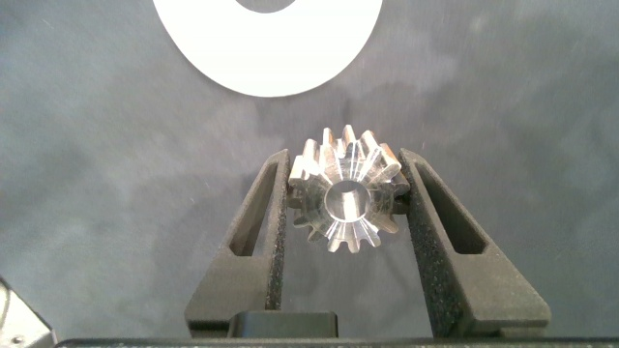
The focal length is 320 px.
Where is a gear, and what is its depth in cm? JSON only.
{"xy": [346, 180], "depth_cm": 10.5}
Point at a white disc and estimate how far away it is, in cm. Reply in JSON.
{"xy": [274, 53], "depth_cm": 18.9}
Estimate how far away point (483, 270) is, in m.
0.071
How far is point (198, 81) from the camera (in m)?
0.204
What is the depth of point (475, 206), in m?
0.216
